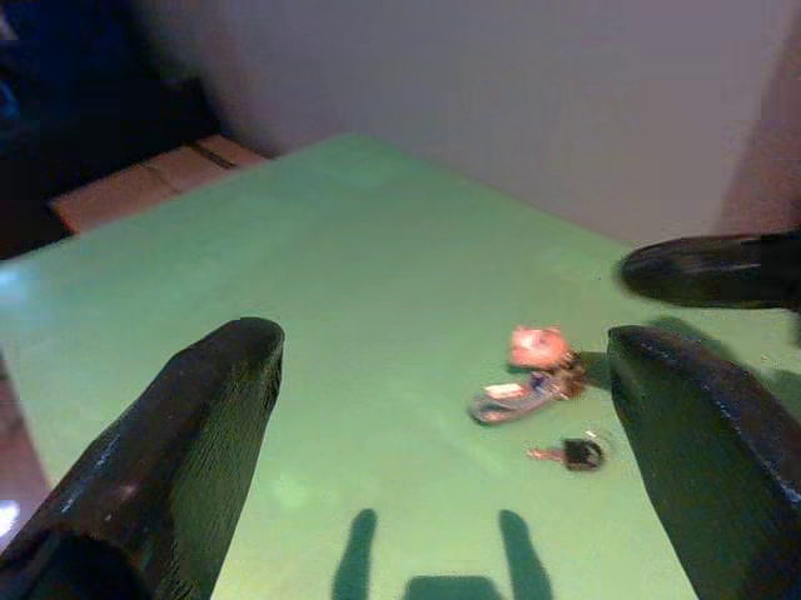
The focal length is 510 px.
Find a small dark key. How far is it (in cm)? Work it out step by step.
Position in the image: (580, 455)
Opposite edges: (528, 455), (603, 455)
Apparent span = 603 - 528 = 75 px
Physical span: about 4.4 cm
Distance from the camera = focal length * physical span / apparent span = 510 * 4.4 / 75 = 29.9 cm
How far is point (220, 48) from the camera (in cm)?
79.9
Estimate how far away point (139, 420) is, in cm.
6.5
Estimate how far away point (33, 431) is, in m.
0.341
